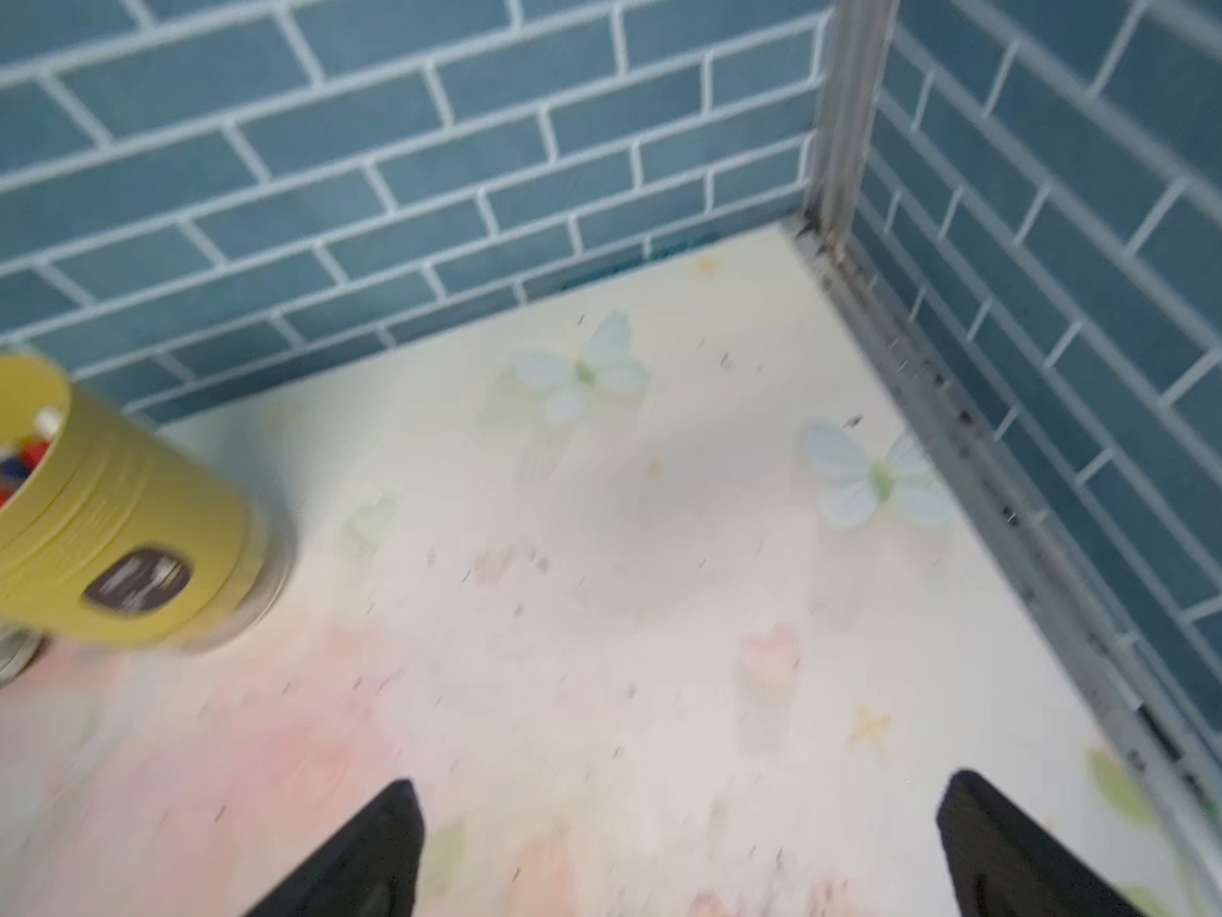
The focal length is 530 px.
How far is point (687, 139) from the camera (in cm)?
41.9
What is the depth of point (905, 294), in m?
0.468
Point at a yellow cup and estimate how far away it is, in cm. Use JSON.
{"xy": [127, 551], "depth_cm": 27.9}
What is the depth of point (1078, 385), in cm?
34.9
